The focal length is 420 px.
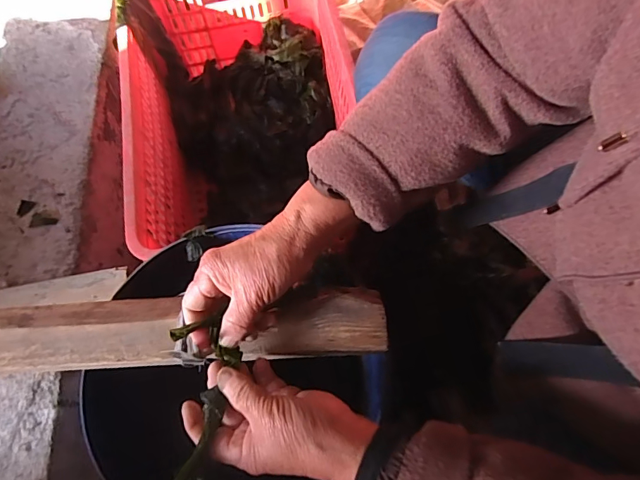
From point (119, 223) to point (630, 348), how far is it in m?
0.696

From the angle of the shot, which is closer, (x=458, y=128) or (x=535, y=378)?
(x=458, y=128)

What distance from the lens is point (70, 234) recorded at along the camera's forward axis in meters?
0.593

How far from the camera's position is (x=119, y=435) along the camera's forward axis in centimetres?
52.1

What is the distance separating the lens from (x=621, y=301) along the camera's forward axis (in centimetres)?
23.9

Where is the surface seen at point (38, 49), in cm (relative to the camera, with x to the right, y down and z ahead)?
(-49.6, -33.6, 73.7)

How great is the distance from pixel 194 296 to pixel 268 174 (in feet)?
1.563

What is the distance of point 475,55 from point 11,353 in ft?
1.501

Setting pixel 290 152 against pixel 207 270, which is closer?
pixel 207 270

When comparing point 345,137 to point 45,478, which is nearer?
point 345,137

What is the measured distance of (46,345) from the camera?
0.378m

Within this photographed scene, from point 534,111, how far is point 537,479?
9.94 inches

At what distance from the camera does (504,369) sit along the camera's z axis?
384 mm

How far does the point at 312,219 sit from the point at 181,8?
2.012 feet

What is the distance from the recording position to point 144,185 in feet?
1.956

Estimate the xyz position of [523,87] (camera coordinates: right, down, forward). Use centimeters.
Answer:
(14.6, -11.0, 30.7)

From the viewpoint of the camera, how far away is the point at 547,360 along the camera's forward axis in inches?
14.03

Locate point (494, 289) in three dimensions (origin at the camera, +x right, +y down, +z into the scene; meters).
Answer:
(0.296, 0.083, 0.726)

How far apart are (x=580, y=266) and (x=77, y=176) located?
2.123 feet

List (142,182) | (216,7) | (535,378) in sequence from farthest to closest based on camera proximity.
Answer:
(216,7) > (142,182) > (535,378)

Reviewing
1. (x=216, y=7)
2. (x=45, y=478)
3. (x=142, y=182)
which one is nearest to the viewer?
(x=45, y=478)

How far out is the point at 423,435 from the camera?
28.9 cm

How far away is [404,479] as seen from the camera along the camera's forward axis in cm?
26.7
